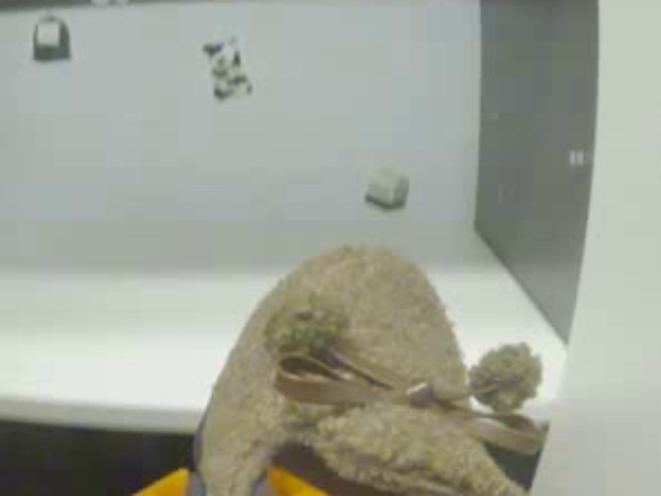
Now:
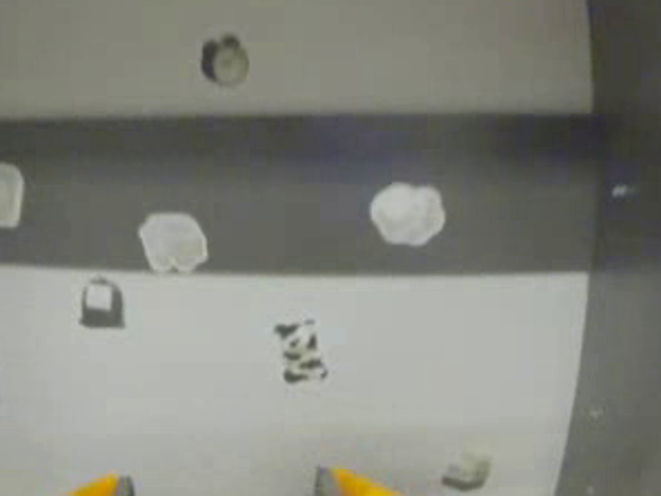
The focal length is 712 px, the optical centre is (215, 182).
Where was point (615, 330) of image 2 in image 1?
[507, 51]
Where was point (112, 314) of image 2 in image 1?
[60, 48]
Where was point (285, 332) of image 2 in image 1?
[212, 51]
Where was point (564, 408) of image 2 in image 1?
[469, 126]
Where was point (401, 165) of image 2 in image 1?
out of view
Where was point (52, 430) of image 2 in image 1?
[9, 167]
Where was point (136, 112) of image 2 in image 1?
out of view
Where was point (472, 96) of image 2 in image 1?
out of view
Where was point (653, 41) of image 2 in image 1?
out of view
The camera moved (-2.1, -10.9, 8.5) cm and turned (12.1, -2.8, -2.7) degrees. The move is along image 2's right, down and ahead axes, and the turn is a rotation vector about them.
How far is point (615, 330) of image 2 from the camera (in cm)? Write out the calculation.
Match in image 1: (507, 51)
Lens distortion: too large to triangulate
Estimated depth ≈ 38.1 cm
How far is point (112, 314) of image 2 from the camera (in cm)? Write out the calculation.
Match in image 1: (60, 48)
Lens distortion: too large to triangulate
Estimated depth ≈ 49.3 cm
